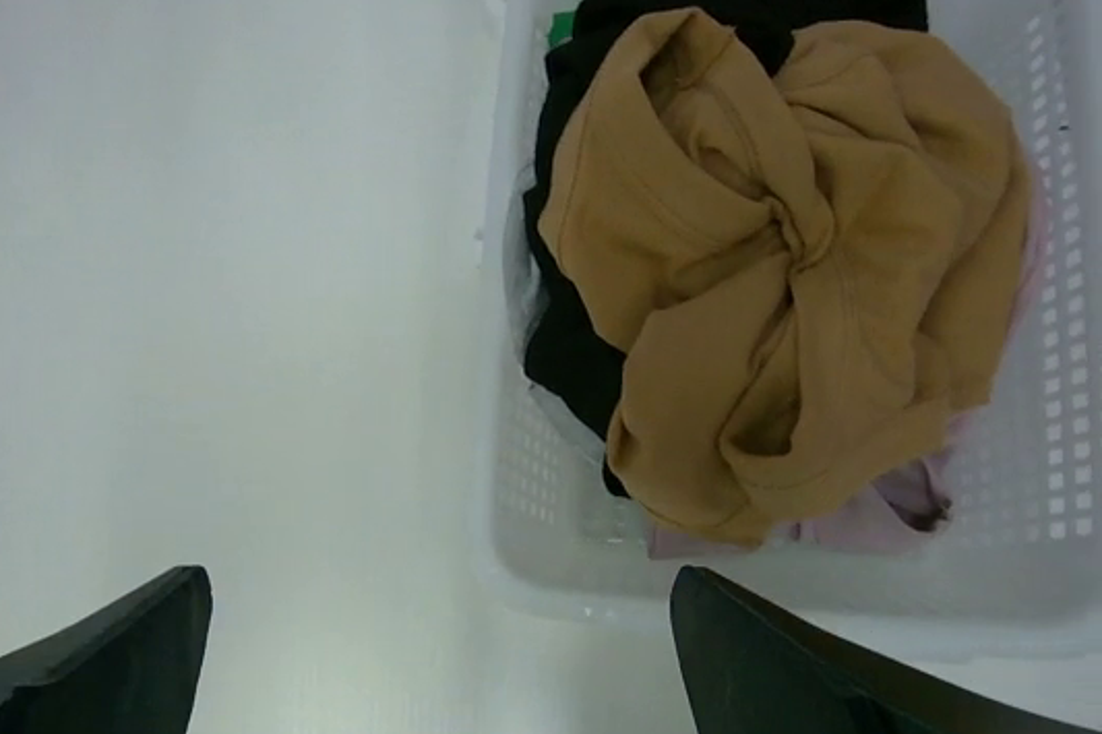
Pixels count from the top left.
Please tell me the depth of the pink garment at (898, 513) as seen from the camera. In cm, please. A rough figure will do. around 38 centimetres
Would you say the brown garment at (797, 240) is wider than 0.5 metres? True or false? false
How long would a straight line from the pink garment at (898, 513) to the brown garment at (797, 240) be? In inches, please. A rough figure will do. around 6 inches
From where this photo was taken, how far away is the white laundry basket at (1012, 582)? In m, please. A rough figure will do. around 0.36 metres
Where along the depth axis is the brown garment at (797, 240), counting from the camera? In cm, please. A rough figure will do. around 31 centimetres
